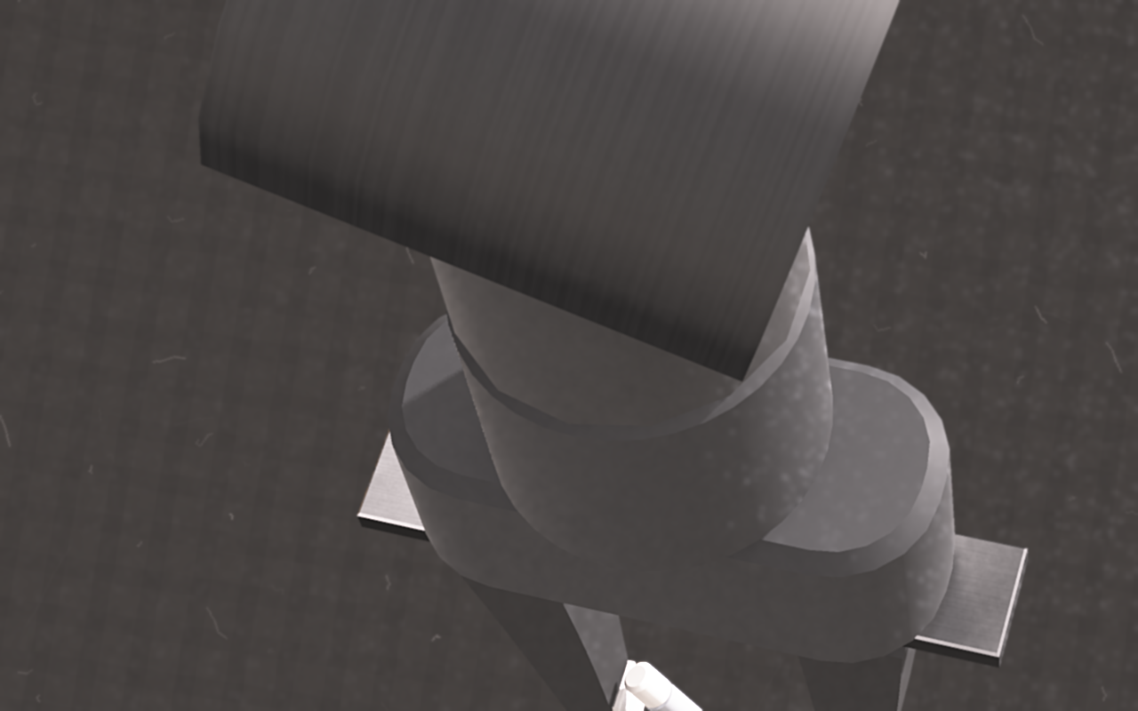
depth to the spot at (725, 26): 43.9cm
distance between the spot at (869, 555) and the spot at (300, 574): 99.8cm
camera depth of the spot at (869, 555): 56.9cm
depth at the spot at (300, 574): 154.8cm
